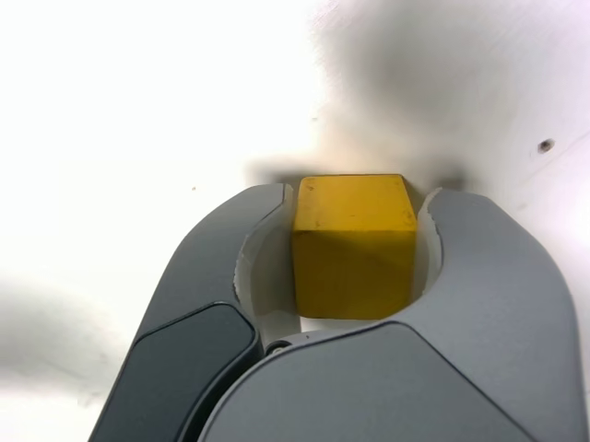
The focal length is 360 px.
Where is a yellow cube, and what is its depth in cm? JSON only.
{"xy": [355, 243], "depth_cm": 11.3}
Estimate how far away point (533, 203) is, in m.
0.142
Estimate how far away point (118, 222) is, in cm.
18.5
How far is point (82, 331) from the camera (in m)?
0.245
